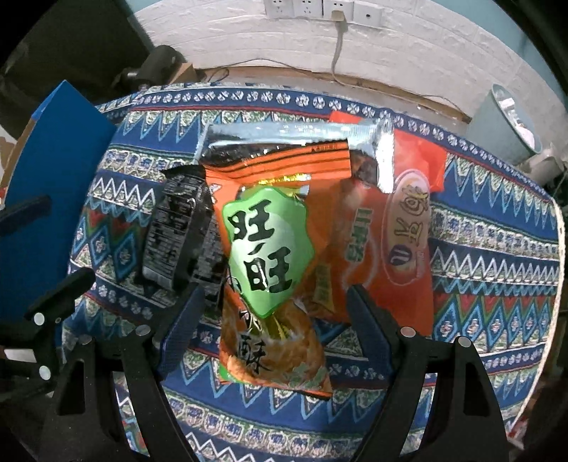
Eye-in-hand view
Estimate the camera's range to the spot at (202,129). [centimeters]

about 17.7 centimeters

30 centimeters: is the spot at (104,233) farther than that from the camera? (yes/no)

no

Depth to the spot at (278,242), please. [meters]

about 0.094 meters

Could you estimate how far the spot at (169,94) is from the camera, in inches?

about 7.2 inches

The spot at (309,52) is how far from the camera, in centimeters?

about 53.8 centimeters

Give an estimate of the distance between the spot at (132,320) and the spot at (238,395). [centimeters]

about 11.1 centimeters

